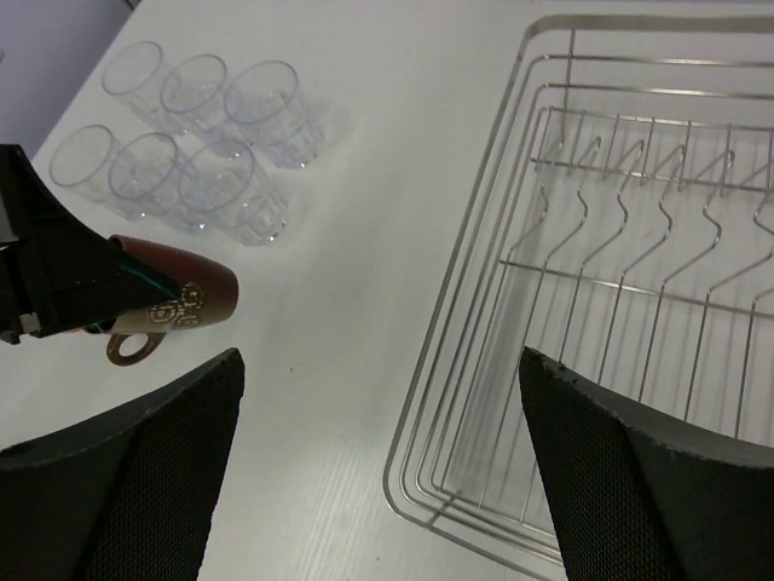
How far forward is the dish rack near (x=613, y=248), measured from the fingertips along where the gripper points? Roughly 21.4 cm.
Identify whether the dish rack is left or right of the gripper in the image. Right.
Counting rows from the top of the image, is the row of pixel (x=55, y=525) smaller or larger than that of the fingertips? Larger.
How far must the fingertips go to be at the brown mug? Roughly 23.8 cm.
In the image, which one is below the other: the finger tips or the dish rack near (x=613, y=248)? The finger tips.
